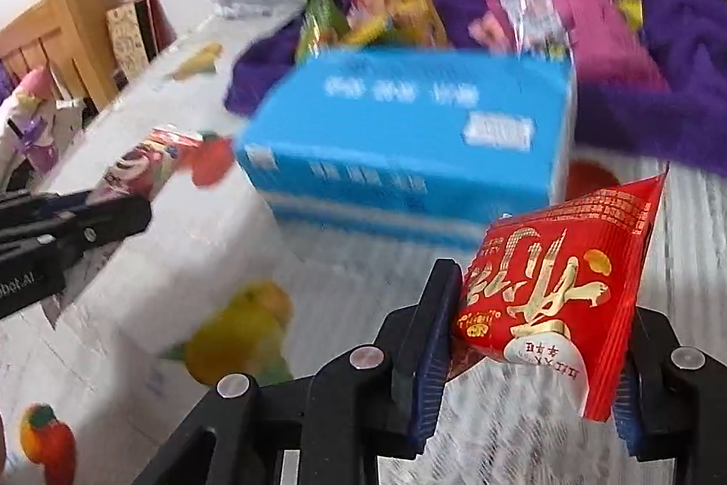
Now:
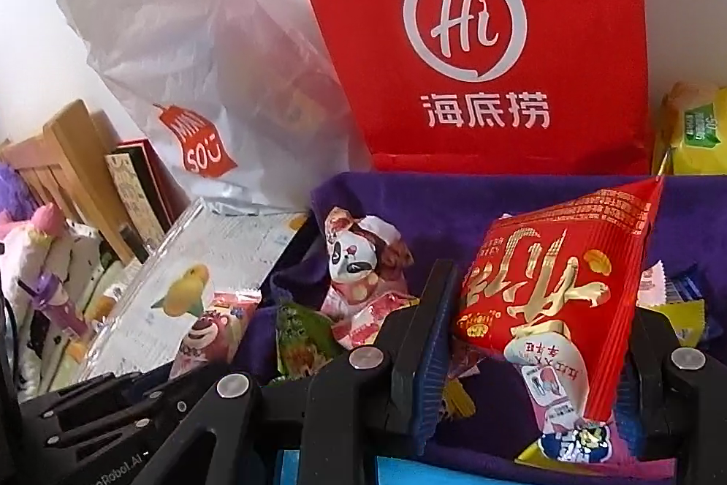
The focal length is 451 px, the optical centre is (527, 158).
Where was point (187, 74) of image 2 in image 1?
out of view
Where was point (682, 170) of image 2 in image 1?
out of view
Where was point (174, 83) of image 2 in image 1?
out of view
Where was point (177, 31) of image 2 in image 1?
out of view
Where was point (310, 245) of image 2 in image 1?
hidden
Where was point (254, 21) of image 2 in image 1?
out of view
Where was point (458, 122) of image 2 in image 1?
out of view
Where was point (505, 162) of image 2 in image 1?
out of view
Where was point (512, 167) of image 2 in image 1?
out of view
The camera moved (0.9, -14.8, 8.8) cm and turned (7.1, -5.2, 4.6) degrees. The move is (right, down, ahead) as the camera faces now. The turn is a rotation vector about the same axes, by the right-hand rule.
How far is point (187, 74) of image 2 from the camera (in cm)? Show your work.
Match in image 1: out of view, so can't triangulate
Estimated depth ~ 27.7 cm
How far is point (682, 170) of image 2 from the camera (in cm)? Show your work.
Match in image 1: out of view, so can't triangulate
Estimated depth ~ 31.1 cm
